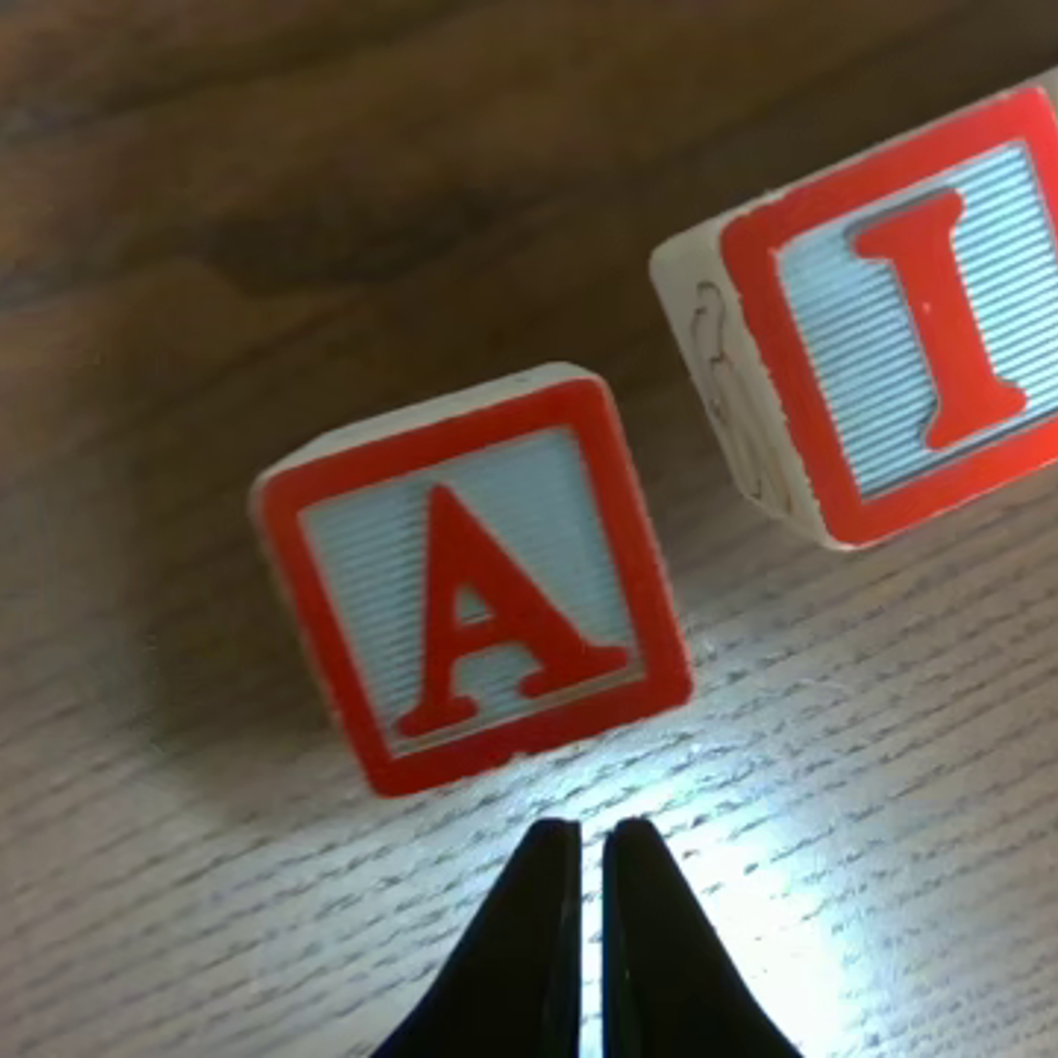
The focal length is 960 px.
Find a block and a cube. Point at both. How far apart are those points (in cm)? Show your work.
Block: pixel (456, 539), depth ≈ 7.7 cm
Cube: pixel (889, 304), depth ≈ 7.7 cm
Difference across the image ≈ 4.0 cm
Depth difference = 7.7 − 7.7 = 0.0 cm
Straight-line distance = √(difference across the image² + depth difference²) = √(4.0² + 0.0²) = 4.0 cm
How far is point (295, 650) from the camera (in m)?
0.108
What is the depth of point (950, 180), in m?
0.075
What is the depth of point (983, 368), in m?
0.079
